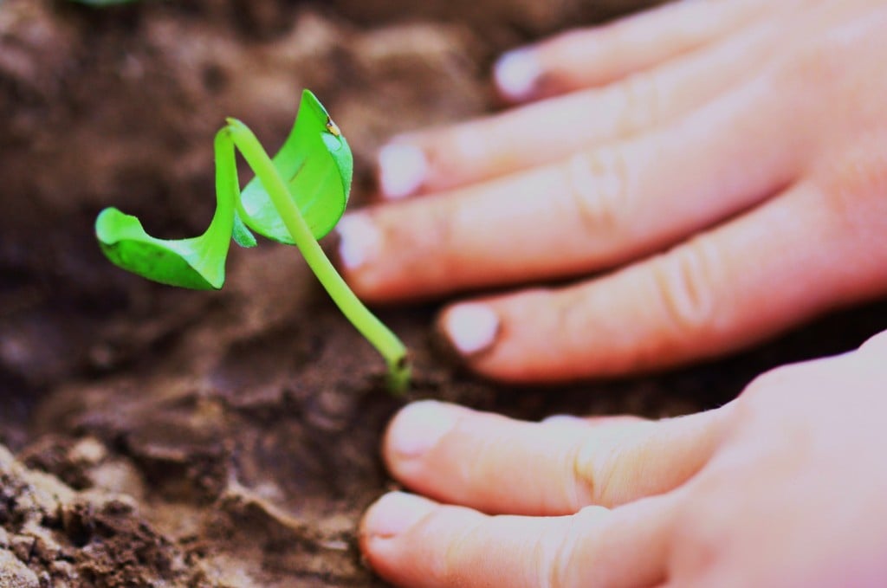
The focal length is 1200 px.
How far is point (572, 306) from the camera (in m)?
0.229
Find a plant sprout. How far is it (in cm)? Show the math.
Pixel: (266, 212)
Opposite edges: (101, 212), (333, 225)
Apparent span = sqrt((333 - 101)**2 + (225 - 212)**2) = 232 px
Actual span ~ 3.4 cm
Distance = focal length * actual span / apparent span = 1200 * 3.4 / 232 = 17.6 cm
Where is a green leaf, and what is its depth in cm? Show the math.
Pixel: (305, 177)
Opposite edges: (275, 239), (330, 118)
Apparent span = sqrt((330 - 275)**2 + (239 - 118)**2) = 133 px
Actual span ~ 2.0 cm
Distance = focal length * actual span / apparent span = 1200 * 2.0 / 133 = 18.0 cm
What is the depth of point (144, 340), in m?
0.237
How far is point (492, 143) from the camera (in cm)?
26.0
